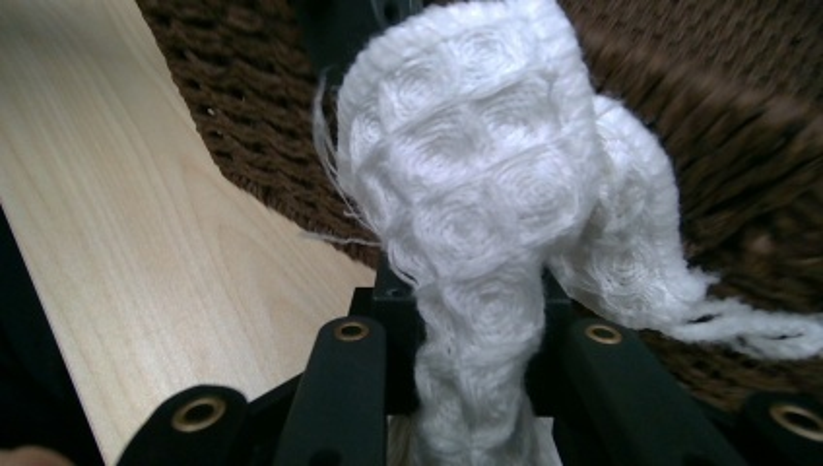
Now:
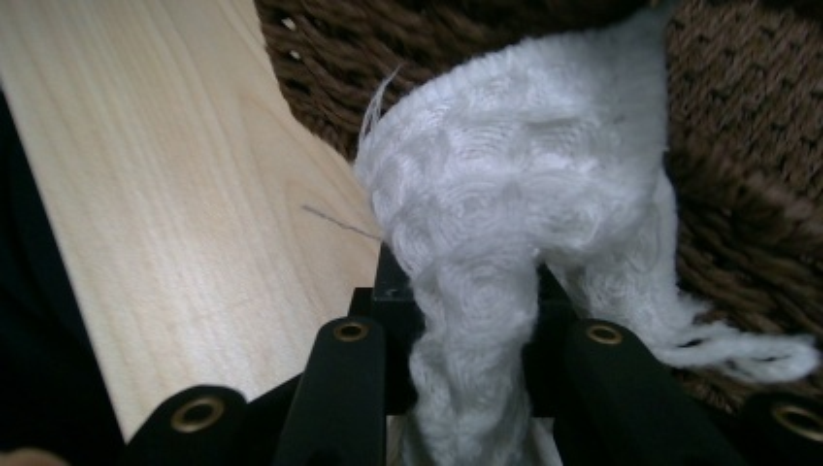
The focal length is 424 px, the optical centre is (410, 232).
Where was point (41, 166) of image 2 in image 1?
[20, 228]
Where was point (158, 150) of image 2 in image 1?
[116, 210]
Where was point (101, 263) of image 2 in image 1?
[71, 298]
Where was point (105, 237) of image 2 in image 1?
[74, 279]
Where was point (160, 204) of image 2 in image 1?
[118, 251]
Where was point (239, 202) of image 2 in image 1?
[182, 244]
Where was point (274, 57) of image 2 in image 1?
[204, 135]
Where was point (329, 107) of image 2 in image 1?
[246, 169]
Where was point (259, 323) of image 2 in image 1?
[197, 332]
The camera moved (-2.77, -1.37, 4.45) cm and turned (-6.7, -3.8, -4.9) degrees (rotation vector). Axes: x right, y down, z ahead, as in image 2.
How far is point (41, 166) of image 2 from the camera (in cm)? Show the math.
Same point in image 1: (20, 228)
Lens distortion: small
With the camera's turn undone = (20, 228) rotated by (6.7, 3.8, 4.9) degrees = (68, 149)
Shift in x = 68 - 41 = 27 px
Pixels from centre = 68 - 410 = -342 px
Depth = (focal length * move right - pixels from centre * move ahead) / shift = (424 * (-2.77) - (-342) * 4.45) / 27 = (-1174.48 - (-1521.9)) / 27 = 347.42 / 27 = 12.9 cm
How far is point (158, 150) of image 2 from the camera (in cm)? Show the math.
Same point in image 1: (116, 210)
Lens distortion: small
With the camera's turn undone = (116, 210) rotated by (6.7, 3.8, 4.9) degrees = (157, 138)
Shift in y = 138 - 150 = -12 px
Pixels from centre = 138 - 232 = -94 px
Depth = (focal length * move down - pixels from centre * move ahead) / shift = (424 * (-1.37) - (-94) * 4.45) / (-12) = (-580.88 - (-418.3)) / (-12) = -162.58 / (-12) = 13.5 cm
